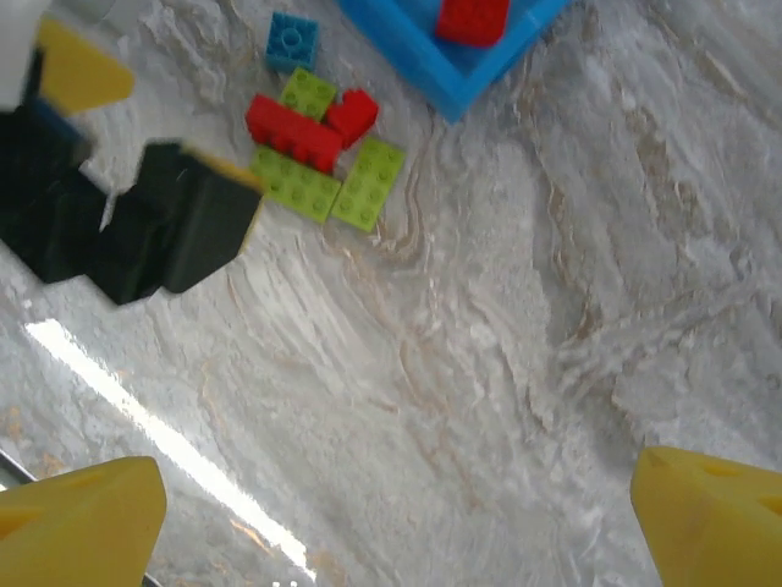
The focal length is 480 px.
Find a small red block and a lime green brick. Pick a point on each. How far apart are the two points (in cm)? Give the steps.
Small red block: pixel (473, 23), depth ≈ 34.0 cm
Lime green brick: pixel (291, 184), depth ≈ 33.6 cm
Difference in the image plane ≈ 17.4 cm
Depth difference = 34.0 - 33.6 = 0.4 cm
Straight-line distance = sqrt(difference in the image plane^2 + depth difference^2) = sqrt(17.4^2 + 0.4^2) = 17.4 cm
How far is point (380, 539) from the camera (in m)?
0.35
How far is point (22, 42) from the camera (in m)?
0.14
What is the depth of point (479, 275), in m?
0.36
